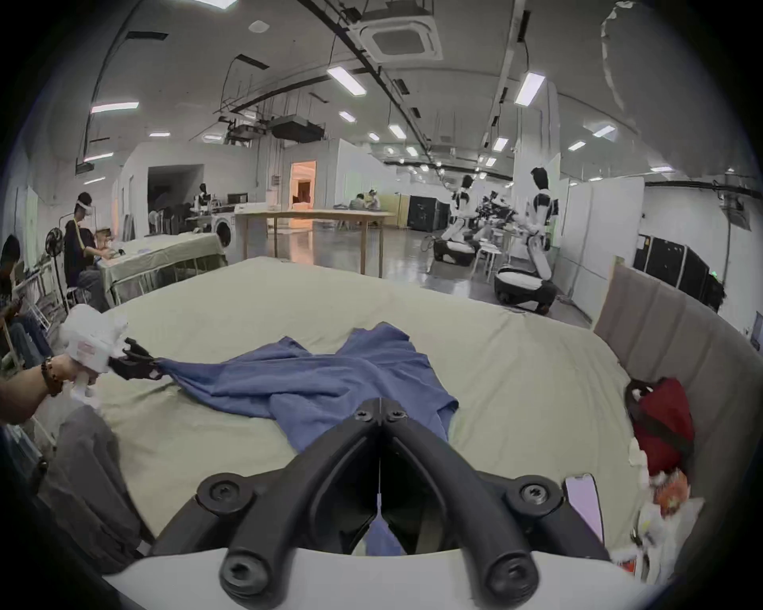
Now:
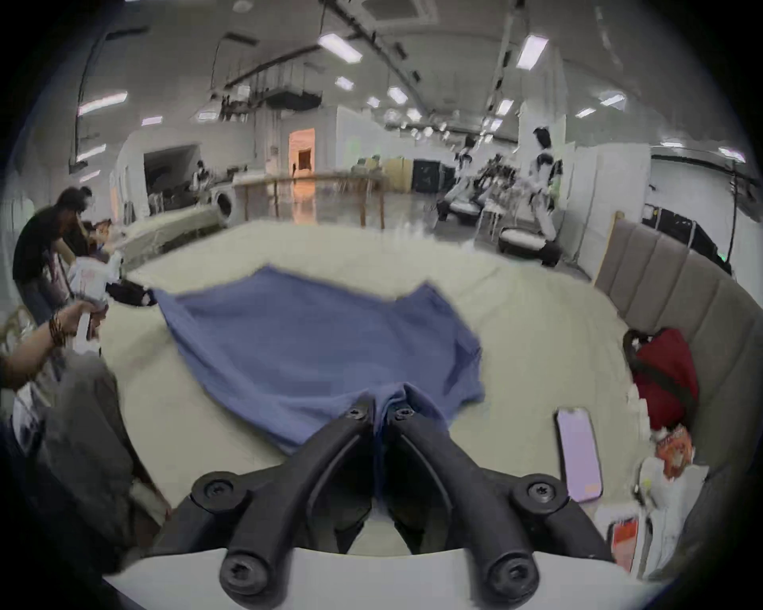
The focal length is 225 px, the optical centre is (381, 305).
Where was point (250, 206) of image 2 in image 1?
[249, 234]
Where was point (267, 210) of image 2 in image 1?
[265, 240]
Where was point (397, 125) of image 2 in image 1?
[396, 161]
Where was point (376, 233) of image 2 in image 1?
[379, 282]
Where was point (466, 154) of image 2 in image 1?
[463, 193]
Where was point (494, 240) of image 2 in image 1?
[490, 280]
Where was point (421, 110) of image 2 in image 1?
[419, 147]
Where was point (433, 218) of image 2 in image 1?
[429, 257]
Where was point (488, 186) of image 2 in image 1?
[484, 225]
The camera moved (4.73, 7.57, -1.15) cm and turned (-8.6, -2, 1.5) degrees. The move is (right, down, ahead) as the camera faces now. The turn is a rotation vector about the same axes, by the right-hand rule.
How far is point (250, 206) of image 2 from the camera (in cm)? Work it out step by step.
Match in image 1: (249, 234)
Lens distortion: too large to triangulate
Depth ≈ 234.0 cm
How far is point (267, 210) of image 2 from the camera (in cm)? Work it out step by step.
Match in image 1: (265, 240)
Lens distortion: too large to triangulate
Depth ≈ 269.9 cm
